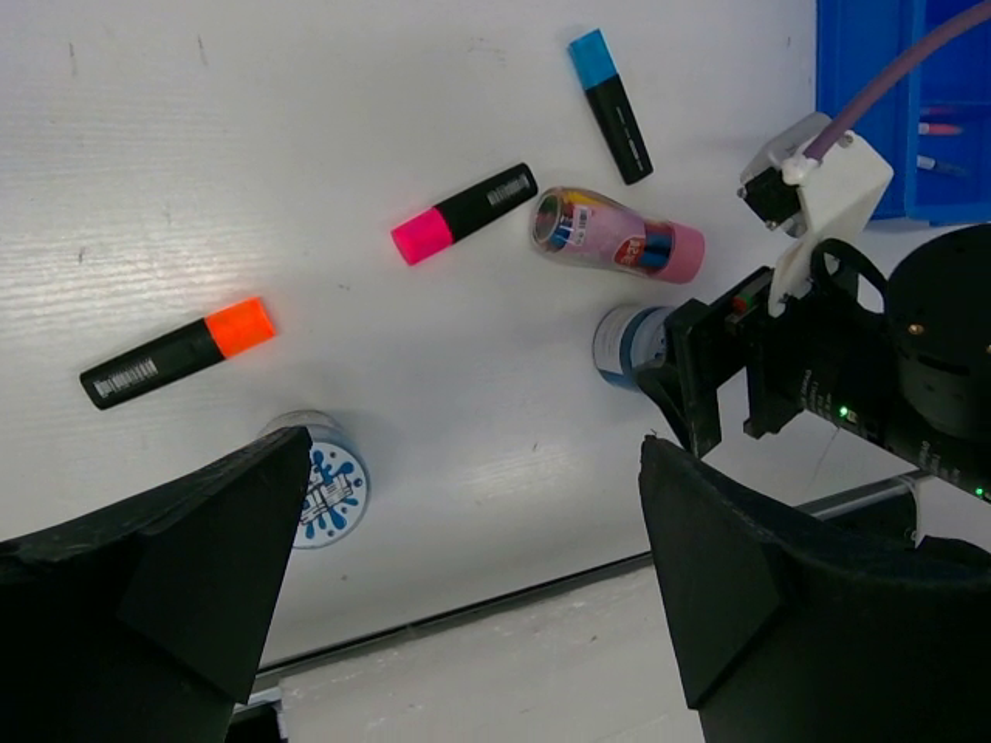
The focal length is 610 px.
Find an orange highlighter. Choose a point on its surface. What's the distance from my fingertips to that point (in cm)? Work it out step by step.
Where the fingertips would meet: at (470, 445), depth ≈ 14.9 cm
Orange highlighter: at (219, 336), depth ≈ 34.9 cm
Forward = object depth − fingertip depth = 34.9 − 14.9 = 20.0 cm
Right of the fingertips ≈ -15.3 cm
Down from the fingertips ≈ -4.0 cm
Straight-line distance = √(forward² + right² + down²) = √(20.0² + (-15.3)² + (-4.0)²) = 25.5 cm
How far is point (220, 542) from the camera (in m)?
0.104
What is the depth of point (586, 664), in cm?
48.7
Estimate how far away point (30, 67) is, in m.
0.314
